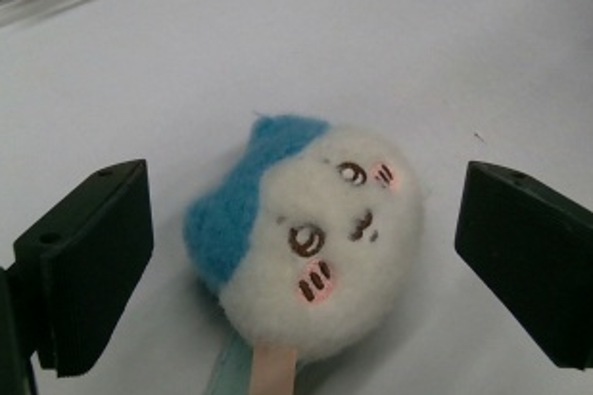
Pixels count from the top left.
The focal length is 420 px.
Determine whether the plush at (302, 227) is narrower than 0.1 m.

yes

